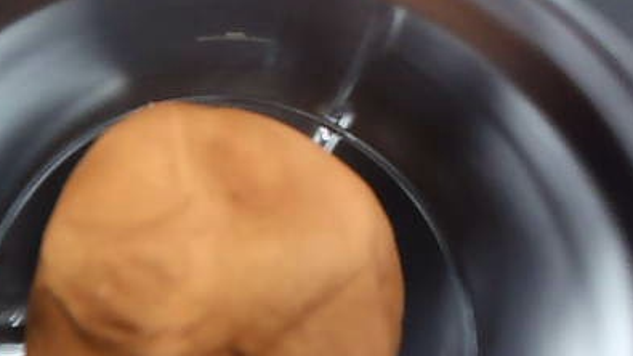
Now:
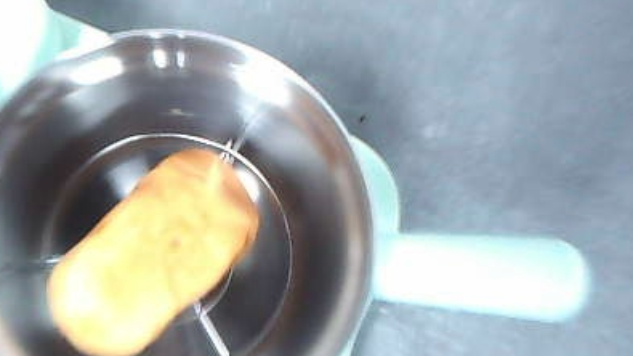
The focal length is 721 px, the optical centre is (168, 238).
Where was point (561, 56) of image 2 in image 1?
out of view
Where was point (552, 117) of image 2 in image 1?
out of view
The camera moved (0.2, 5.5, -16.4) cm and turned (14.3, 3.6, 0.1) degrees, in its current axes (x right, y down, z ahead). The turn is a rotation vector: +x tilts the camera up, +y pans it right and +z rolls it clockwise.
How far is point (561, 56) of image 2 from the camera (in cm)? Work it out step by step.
Match in image 1: out of view, so can't triangulate
Depth by eye ≈ 40.4 cm
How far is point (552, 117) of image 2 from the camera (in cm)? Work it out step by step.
Match in image 1: out of view, so can't triangulate
Depth by eye ≈ 39.9 cm
